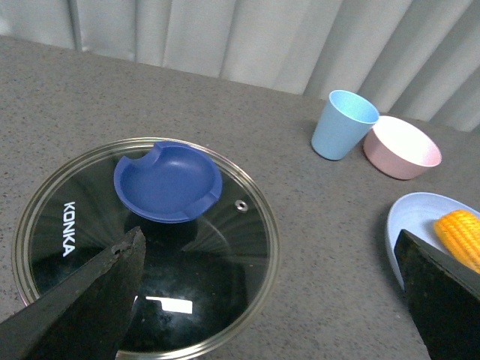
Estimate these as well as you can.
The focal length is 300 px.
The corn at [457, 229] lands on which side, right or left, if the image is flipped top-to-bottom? right
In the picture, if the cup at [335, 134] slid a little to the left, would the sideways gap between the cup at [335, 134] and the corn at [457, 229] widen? yes
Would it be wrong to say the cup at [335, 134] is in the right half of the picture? no
